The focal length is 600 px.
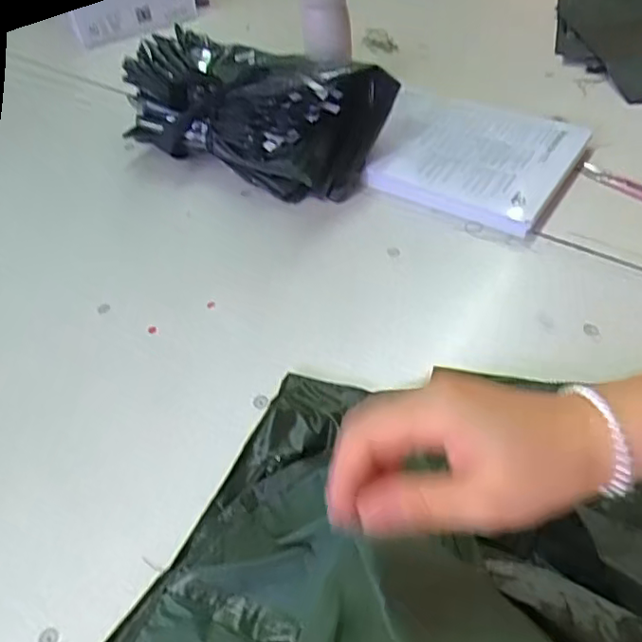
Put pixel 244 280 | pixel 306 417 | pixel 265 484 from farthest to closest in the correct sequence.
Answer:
pixel 244 280 > pixel 306 417 > pixel 265 484

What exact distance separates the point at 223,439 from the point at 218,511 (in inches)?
3.11

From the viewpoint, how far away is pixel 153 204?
0.758 meters

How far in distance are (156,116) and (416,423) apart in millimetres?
664

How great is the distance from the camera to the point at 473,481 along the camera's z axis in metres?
0.256

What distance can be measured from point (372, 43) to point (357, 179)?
0.408 metres

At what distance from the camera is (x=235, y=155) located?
74.6 centimetres

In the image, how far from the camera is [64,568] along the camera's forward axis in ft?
1.554

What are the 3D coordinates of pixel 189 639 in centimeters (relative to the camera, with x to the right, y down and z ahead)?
(-8.5, 20.6, 38.8)

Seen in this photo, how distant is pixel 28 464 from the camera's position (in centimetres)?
53.8

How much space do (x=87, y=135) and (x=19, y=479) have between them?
0.527 meters

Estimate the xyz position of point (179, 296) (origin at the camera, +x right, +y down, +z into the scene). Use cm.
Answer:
(-15.6, -2.7, 66.4)

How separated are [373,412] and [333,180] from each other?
1.664 feet

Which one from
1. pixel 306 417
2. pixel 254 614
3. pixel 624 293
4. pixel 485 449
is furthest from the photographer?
pixel 624 293

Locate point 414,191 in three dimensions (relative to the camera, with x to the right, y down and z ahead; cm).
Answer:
(11.4, -15.8, 73.1)

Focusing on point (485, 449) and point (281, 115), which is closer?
point (485, 449)

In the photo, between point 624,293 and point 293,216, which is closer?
point 624,293

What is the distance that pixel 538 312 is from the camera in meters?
0.599

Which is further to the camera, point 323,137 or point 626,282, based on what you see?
point 323,137

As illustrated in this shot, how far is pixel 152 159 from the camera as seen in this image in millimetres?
812

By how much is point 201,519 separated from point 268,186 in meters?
0.430

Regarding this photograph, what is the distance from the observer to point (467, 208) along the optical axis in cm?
69.6

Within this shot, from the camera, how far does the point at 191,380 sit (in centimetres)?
59.2
